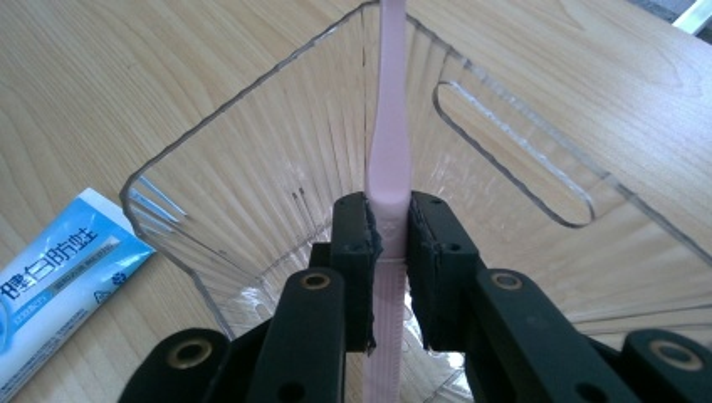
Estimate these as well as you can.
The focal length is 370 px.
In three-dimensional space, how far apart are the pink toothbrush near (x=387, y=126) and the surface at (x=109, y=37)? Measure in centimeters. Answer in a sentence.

The estimated distance from the surface at (x=109, y=37) to the pink toothbrush near (x=387, y=126) is 27 centimeters.

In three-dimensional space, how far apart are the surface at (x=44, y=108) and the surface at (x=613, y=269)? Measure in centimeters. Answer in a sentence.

The estimated distance from the surface at (x=613, y=269) to the surface at (x=44, y=108) is 35 centimeters.

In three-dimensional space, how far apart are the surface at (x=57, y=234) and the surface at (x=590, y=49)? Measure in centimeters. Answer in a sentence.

The estimated distance from the surface at (x=590, y=49) to the surface at (x=57, y=234) is 34 centimeters.

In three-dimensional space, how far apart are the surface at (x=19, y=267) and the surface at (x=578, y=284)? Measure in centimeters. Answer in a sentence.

The estimated distance from the surface at (x=578, y=284) to the surface at (x=19, y=267) is 27 centimeters.

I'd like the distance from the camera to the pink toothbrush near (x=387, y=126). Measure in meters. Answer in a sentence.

The estimated depth of the pink toothbrush near (x=387, y=126) from the camera is 0.09 meters.

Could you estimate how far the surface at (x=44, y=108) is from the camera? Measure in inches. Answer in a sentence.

The estimated depth of the surface at (x=44, y=108) from the camera is 9 inches.

